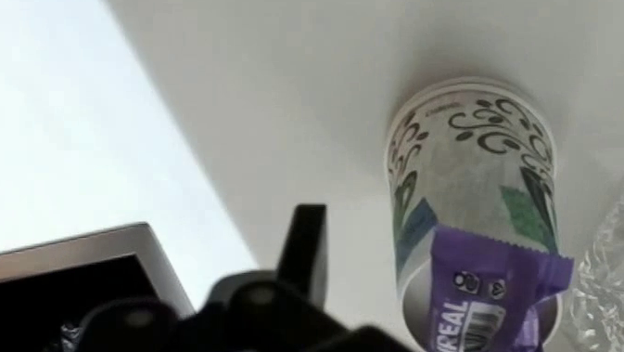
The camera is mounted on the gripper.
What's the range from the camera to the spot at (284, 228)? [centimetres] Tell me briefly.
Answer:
Seen from the camera, the spot at (284, 228) lies at a depth of 40.0 centimetres.
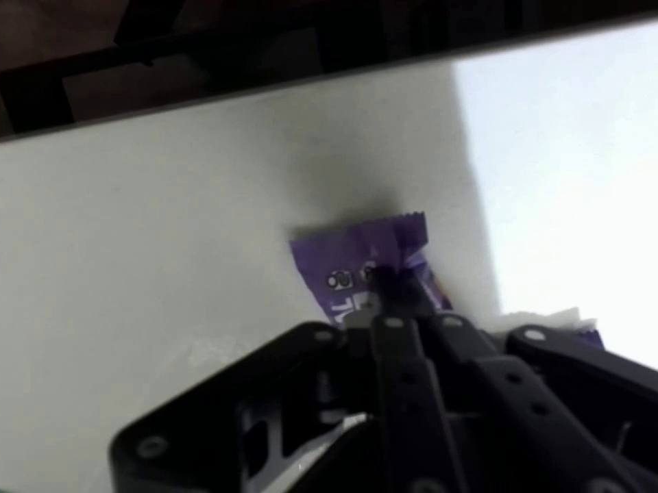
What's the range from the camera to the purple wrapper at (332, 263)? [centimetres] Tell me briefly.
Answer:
Seen from the camera, the purple wrapper at (332, 263) lies at a depth of 17.2 centimetres.
